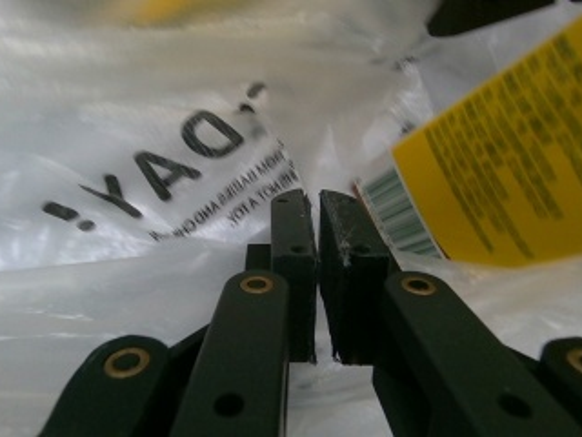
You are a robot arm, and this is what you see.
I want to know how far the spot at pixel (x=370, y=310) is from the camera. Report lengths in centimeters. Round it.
Somewhere near 8 centimeters.

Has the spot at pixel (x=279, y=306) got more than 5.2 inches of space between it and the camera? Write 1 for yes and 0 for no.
0

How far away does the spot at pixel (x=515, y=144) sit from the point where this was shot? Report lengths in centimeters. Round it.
Roughly 8 centimeters.

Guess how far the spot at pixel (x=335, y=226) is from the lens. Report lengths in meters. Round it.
Approximately 0.09 meters.

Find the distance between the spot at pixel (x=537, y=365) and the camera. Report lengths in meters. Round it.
The camera is 0.06 meters from the spot at pixel (x=537, y=365).

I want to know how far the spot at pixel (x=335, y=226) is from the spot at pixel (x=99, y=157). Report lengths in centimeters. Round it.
About 6 centimeters.

